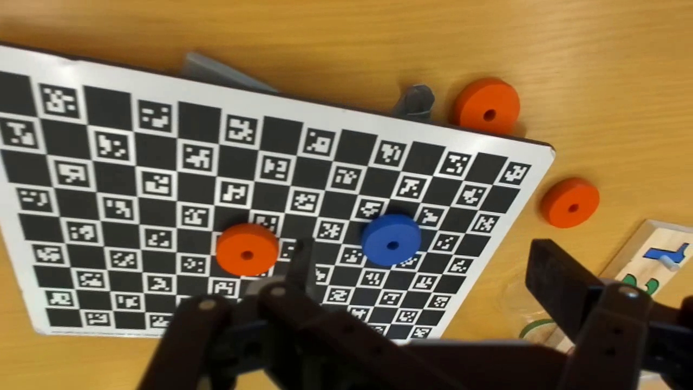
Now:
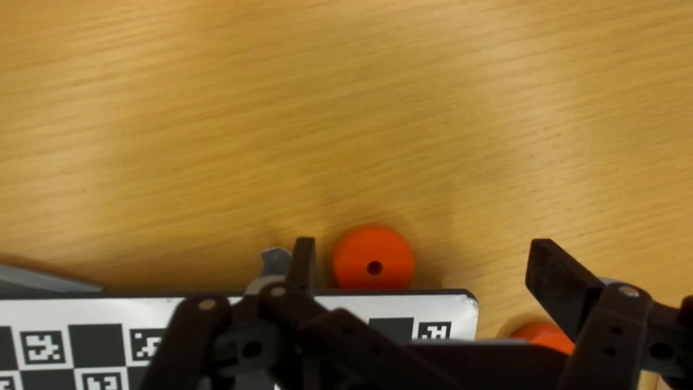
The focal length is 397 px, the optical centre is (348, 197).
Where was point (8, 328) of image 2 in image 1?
[219, 110]
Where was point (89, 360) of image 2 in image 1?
[272, 146]
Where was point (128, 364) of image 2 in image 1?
[298, 154]
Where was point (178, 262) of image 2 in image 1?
[338, 82]
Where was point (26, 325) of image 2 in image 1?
[233, 110]
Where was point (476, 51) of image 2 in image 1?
out of view
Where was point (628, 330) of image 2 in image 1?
on the gripper
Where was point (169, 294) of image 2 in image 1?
[341, 105]
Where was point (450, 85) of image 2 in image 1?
out of view
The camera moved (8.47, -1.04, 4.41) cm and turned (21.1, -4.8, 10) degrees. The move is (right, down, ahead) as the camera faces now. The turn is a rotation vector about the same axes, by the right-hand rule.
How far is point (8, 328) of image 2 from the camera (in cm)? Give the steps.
Match in image 1: (219, 110)
Lens distortion: small
Without the rotation = (219, 110) rotated by (-21.1, 4.8, -10) degrees = (255, 278)
Disparity in x = 255 - 8 = 247 px
Pixels from centre = 255 - 348 = -93 px
Depth = (focal length × move right - pixels from centre × move ahead) / disparity = (397 × 8.47 - (-93) × 4.41) / 247 = (3362.59 - (-410.13)) / 247 = 3772.72 / 247 = 15.3 cm
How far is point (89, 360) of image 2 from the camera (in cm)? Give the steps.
Match in image 1: (272, 146)
Lens distortion: small
Without the rotation = (272, 146) rotated by (-21.1, 4.8, -10) degrees = (310, 305)
Disparity in x = 310 - 89 = 221 px
Pixels from centre = 310 - 348 = -38 px
Depth = (focal length × move right - pixels from centre × move ahead) / disparity = (397 × 8.47 - (-38) × 4.41) / 221 = (3362.59 - (-167.58)) / 221 = 3530.17 / 221 = 16.0 cm
